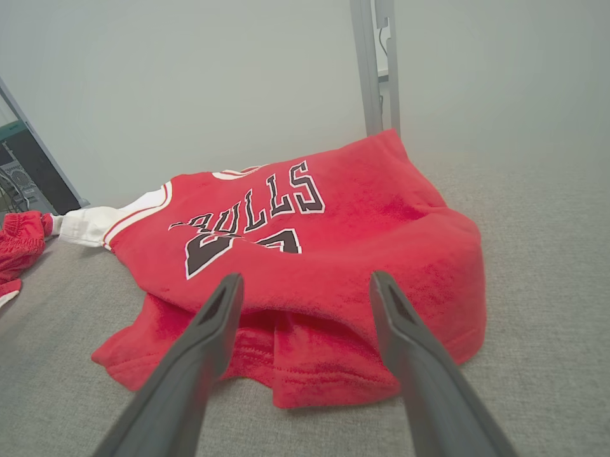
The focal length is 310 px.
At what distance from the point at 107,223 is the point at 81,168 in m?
0.816

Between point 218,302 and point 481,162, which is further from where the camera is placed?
point 481,162

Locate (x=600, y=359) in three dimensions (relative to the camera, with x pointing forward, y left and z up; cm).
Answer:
(13.4, -13.3, -5.9)

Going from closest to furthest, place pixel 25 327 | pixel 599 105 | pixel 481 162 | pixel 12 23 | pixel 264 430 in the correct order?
pixel 264 430 → pixel 25 327 → pixel 481 162 → pixel 599 105 → pixel 12 23

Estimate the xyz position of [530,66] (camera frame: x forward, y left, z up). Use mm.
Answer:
(561, -393, 283)

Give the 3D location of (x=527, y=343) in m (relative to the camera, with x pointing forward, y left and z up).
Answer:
(0.147, -0.108, -0.056)

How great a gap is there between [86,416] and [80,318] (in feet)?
0.325

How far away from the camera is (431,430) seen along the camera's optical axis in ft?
0.189

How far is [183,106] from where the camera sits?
77.4 centimetres

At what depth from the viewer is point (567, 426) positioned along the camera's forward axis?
0.384 ft

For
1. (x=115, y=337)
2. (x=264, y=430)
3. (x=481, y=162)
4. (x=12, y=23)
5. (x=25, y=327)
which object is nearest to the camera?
(x=264, y=430)

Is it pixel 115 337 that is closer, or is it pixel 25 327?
pixel 115 337

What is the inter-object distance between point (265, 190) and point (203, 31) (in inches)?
21.27

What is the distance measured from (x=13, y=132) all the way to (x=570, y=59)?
2032mm

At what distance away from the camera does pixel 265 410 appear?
0.153 meters

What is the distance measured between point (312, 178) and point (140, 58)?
68.5 cm

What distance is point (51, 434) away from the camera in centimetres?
17.3

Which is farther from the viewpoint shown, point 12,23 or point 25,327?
point 12,23

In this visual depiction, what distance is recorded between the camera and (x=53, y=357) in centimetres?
22.1

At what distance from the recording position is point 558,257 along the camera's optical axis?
188mm

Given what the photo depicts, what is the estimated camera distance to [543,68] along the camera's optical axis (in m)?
0.557

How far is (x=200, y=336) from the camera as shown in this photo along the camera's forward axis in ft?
0.251

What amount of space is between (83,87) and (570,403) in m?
1.061
